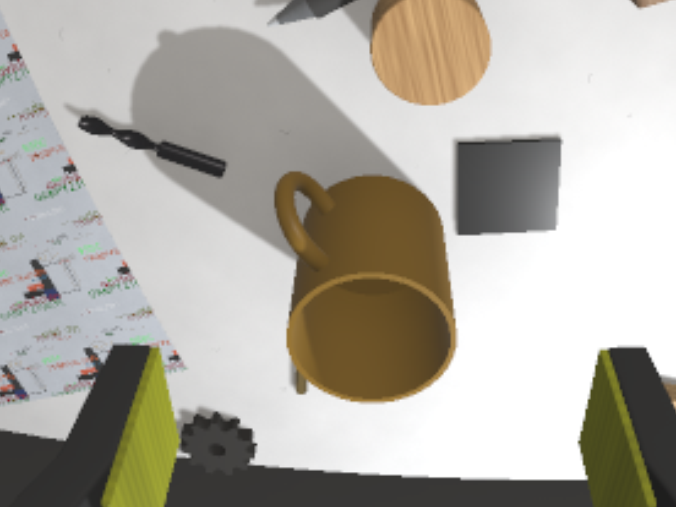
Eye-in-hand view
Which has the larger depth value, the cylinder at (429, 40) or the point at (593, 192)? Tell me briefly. My answer is the point at (593, 192).
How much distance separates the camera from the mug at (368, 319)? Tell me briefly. I'd say 46.9 cm.
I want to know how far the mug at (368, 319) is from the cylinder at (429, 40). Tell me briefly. It comes to 17.3 cm.
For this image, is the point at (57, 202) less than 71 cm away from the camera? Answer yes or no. Yes.
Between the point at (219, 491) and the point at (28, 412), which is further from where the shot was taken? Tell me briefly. The farther one is the point at (219, 491).
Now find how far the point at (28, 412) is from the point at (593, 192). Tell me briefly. 42.4 cm
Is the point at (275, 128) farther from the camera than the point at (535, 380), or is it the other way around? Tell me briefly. The point at (535, 380) is the farther one.
